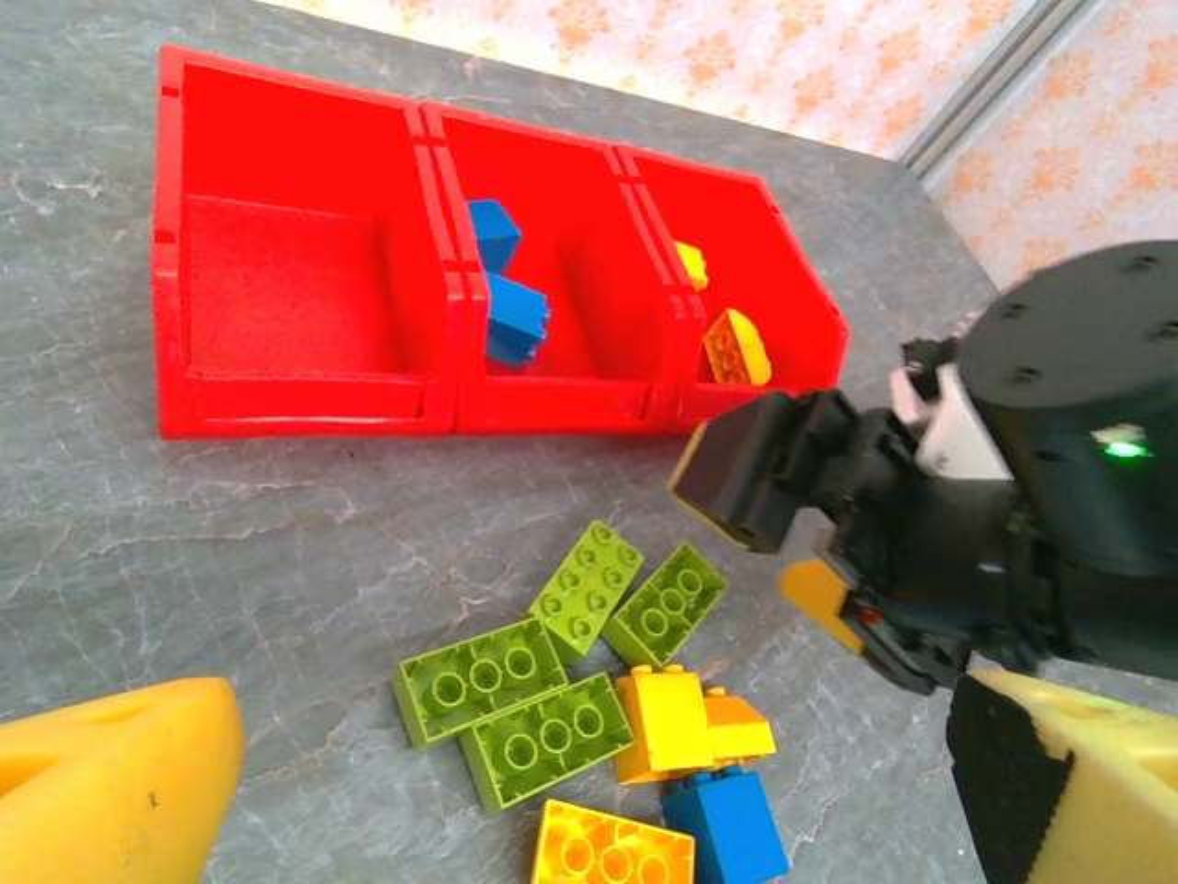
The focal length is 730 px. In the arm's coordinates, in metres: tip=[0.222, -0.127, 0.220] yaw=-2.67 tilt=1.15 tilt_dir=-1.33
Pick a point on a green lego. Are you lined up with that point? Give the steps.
Green lego: at (575, 603)
Where the gripper would land if lowered straight down: (327, 880)
Offset right in the picture: about 0.084 m
Offset up in the picture: about 0.110 m
Picture right, in the arm's axes = (cos(yaw), sin(yaw)) = (cos(-2.67), sin(-2.67)) = (-0.891, -0.454)
Picture up, in the arm's axes = (-sin(yaw), cos(yaw)) = (0.454, -0.891)
Move = offset right * picture right + offset up * picture up = 0.084 * (-0.891, -0.454) + 0.110 * (0.454, -0.891) = (-0.025, -0.136) m
Target = tip + move = (0.222, -0.127) + (-0.025, -0.136) = (0.197, -0.263) m
Distance to move = sqrt((-0.025)^2 + (-0.136)^2) = 0.138 m
Lined up (within 0.02 m)? 0.138 >= 0.02, so no
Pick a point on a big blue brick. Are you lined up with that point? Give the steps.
Big blue brick: at (497, 234)
Where the gripper would land if lowered straight down: (327, 880)
Offset right in the picture: about 0.026 m
Offset up in the picture: about 0.319 m
Picture right, in the arm's axes = (cos(yaw), sin(yaw)) = (cos(-2.67), sin(-2.67)) = (-0.891, -0.454)
Picture up, in the arm's axes = (-sin(yaw), cos(yaw)) = (0.454, -0.891)
Move = offset right * picture right + offset up * picture up = 0.026 * (-0.891, -0.454) + 0.319 * (0.454, -0.891) = (0.122, -0.296) m
Target = tip + move = (0.222, -0.127) + (0.122, -0.296) = (0.344, -0.423) m
Distance to move = sqrt(0.122^2 + (-0.296)^2) = 0.320 m
Lined up (within 0.02 m)? 0.320 >= 0.02, so no
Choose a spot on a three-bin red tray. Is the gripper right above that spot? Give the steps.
Three-bin red tray: at (321, 290)
Where the gripper would land if lowered straight down: (327, 880)
Offset right in the picture: about -0.058 m
Offset up in the picture: about 0.269 m
Picture right, in the arm's axes = (cos(yaw), sin(yaw)) = (cos(-2.67), sin(-2.67)) = (-0.891, -0.454)
Picture up, in the arm's axes = (-sin(yaw), cos(yaw)) = (0.454, -0.891)
Move = offset right * picture right + offset up * picture up = -0.058 * (-0.891, -0.454) + 0.269 * (0.454, -0.891) = (0.174, -0.213) m
Target = tip + move = (0.222, -0.127) + (0.174, -0.213) = (0.396, -0.340) m
Distance to move = sqrt(0.174^2 + (-0.213)^2) = 0.275 m
Lined up (within 0.02 m)? 0.275 >= 0.02, so no
